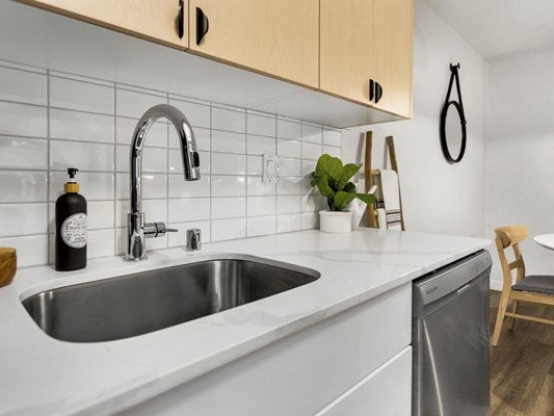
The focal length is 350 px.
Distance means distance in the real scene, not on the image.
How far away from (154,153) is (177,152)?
8cm

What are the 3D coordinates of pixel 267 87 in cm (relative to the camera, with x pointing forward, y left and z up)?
(109, 3, 37)

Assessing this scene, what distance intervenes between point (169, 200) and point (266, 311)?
670mm

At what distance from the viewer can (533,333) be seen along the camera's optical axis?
2.66 m

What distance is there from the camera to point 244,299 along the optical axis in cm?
112

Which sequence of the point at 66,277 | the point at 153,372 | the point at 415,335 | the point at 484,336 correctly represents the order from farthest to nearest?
1. the point at 484,336
2. the point at 415,335
3. the point at 66,277
4. the point at 153,372

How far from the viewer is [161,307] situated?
990mm

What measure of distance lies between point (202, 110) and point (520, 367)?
239 cm

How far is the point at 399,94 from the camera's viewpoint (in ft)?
4.99

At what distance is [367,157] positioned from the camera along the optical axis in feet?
6.36

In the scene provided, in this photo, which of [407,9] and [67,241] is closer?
[67,241]

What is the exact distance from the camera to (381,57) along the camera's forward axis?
1396 mm

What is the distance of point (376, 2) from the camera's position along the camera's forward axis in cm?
136

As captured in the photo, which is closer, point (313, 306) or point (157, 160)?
point (313, 306)

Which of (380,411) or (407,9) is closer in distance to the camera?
(380,411)

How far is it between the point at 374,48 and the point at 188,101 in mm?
739

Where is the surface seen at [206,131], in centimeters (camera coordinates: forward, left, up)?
(125, 25, 27)

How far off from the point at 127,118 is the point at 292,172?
2.50 ft

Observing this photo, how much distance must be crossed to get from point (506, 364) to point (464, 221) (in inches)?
57.7

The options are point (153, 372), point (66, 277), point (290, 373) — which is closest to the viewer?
point (153, 372)

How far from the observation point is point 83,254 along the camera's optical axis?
889 mm

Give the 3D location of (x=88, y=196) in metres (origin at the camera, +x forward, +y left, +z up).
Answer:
(0.98, 0.52, 0.03)

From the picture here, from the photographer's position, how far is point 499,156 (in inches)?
149
